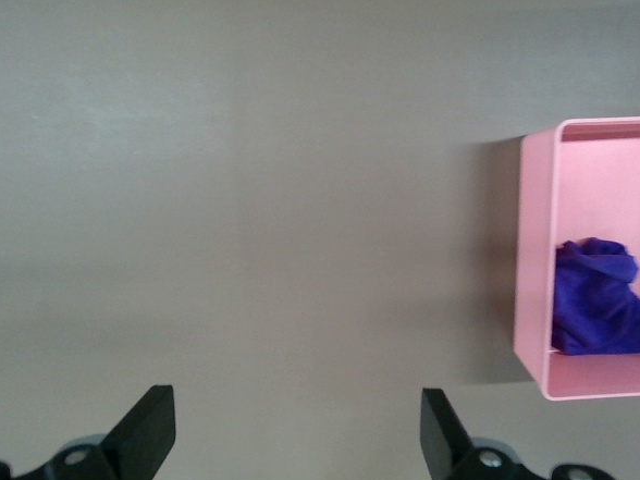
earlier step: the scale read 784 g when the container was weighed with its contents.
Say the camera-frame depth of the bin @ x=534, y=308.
Approx. 19.9 in.
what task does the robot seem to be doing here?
putting something into or taking it out of a container
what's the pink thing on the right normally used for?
it's normally used for holding or storing things.
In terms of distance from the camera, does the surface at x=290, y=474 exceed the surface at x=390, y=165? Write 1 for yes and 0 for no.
1
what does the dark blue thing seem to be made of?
it seems to be made of soft fabric.
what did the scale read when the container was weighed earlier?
784 g
